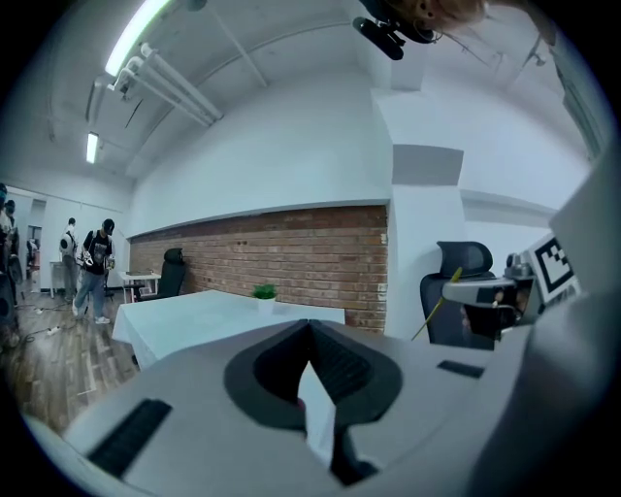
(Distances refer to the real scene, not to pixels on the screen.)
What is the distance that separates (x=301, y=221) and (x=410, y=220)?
69.6cm

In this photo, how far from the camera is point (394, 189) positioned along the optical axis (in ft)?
2.275

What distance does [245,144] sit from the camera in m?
1.100

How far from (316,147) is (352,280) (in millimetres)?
935

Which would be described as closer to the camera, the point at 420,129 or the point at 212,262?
the point at 420,129

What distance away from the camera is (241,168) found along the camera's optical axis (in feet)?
3.531

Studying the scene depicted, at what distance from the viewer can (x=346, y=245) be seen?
935 mm

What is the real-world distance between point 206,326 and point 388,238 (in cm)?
109.3

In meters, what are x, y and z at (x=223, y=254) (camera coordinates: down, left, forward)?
(0.057, 0.799, 1.227)

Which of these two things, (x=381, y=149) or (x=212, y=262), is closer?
(x=381, y=149)

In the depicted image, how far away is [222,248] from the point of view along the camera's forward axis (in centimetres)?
123.7

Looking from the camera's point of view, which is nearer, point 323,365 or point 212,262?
point 323,365

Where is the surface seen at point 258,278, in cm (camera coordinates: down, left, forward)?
(23.2, 40.9, 109.9)

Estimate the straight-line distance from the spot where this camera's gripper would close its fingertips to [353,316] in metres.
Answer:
0.906

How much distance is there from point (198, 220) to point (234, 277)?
0.714 m

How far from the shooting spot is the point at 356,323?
2.856ft

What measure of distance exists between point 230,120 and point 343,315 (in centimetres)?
220.7

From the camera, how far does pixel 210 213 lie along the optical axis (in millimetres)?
1144

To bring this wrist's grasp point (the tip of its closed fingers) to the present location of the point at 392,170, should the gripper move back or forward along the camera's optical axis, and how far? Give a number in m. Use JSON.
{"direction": "forward", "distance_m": 0.540}

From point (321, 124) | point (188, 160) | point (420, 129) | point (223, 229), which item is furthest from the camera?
point (188, 160)

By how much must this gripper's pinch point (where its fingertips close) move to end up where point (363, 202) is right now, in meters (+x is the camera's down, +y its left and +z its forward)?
(-0.332, -0.308, 0.719)

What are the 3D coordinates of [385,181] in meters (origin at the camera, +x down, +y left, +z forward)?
(-0.397, -0.439, 0.760)

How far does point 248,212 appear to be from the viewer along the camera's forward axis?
1.053 metres

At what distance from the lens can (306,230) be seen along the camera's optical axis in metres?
1.022

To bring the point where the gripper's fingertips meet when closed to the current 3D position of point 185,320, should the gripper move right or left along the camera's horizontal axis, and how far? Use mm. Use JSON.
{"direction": "left", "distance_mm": 630}

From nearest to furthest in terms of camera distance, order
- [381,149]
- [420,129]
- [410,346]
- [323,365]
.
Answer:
[410,346]
[323,365]
[420,129]
[381,149]

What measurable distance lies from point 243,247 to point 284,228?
0.412 meters
